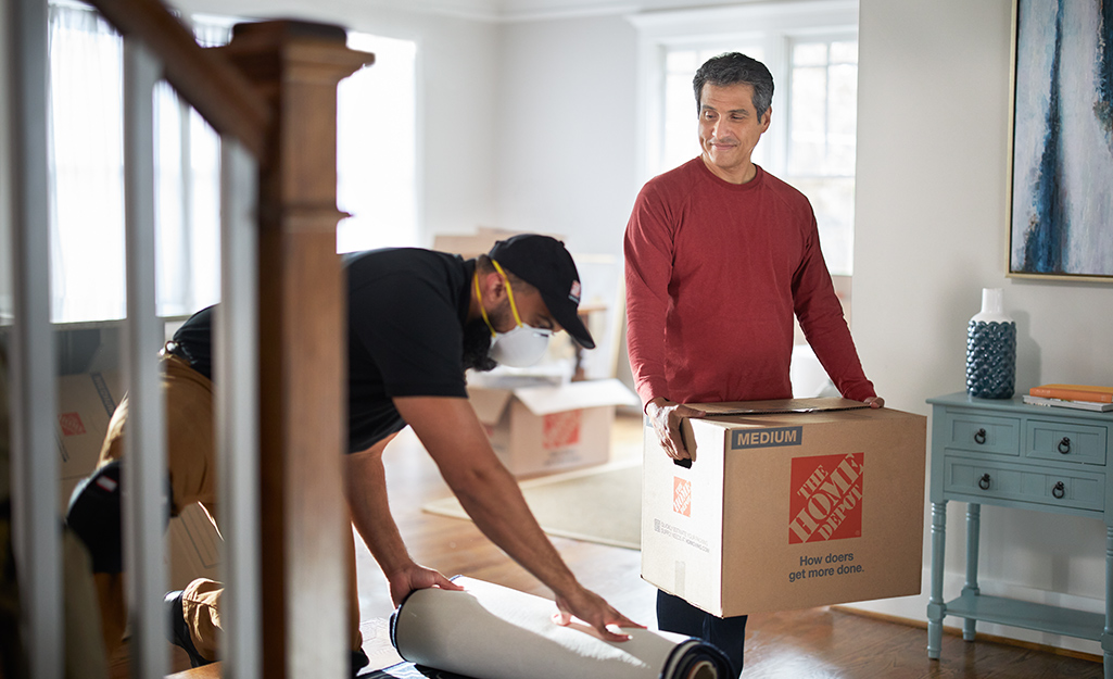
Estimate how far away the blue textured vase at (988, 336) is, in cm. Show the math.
Opposite edges: (991, 288), (991, 398)
Actual span ≈ 29.0 cm
Apparent span = 398 - 288 = 110 px
Focal length ≈ 1030 px
Depth = focal length · actual span / apparent span = 1030 · 29.0 / 110 = 271.5 cm
